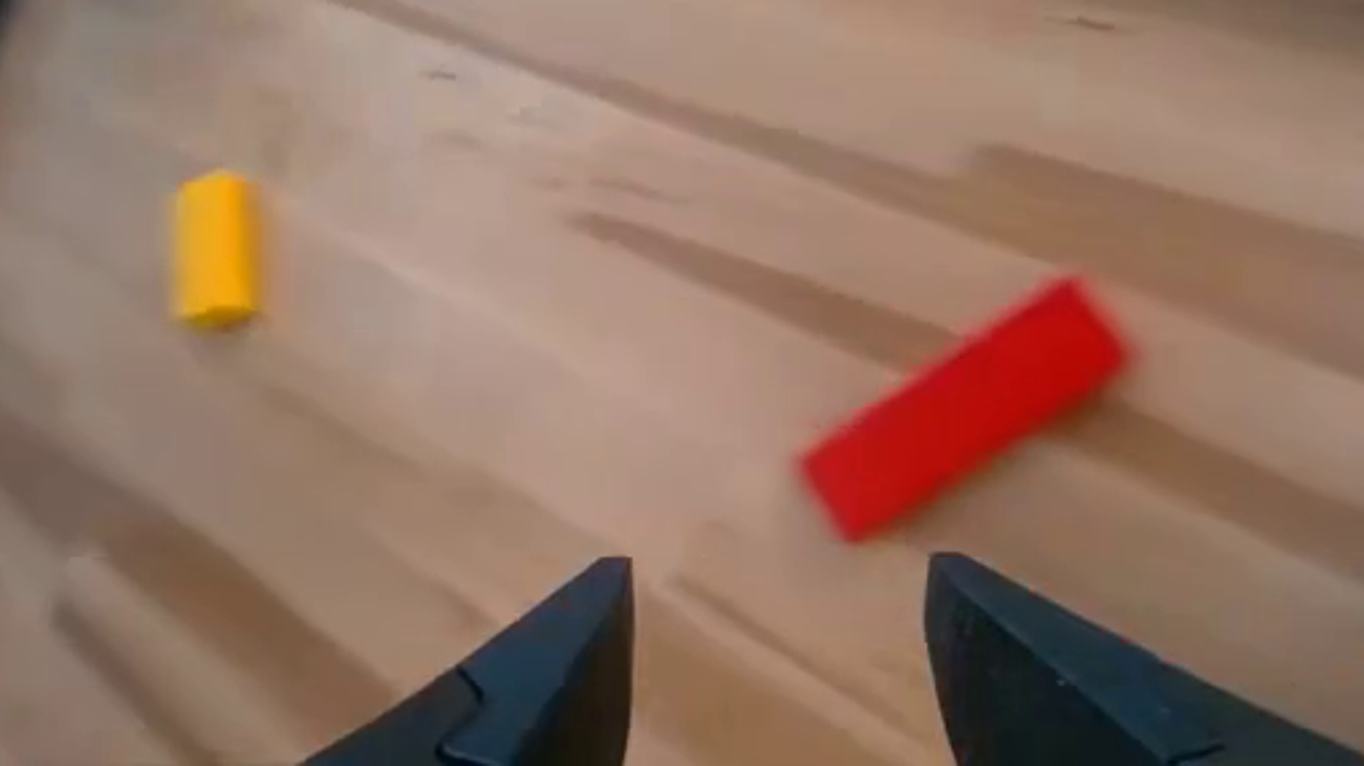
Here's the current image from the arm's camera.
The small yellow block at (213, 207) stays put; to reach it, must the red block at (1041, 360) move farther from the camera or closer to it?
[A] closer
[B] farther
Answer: [B]
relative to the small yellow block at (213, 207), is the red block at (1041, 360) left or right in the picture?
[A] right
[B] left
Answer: [A]
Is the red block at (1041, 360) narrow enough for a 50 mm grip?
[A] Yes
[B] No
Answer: [A]
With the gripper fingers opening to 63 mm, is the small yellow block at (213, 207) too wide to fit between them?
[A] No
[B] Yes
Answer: [A]
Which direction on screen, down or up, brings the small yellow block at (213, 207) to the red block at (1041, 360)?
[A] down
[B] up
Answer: [A]
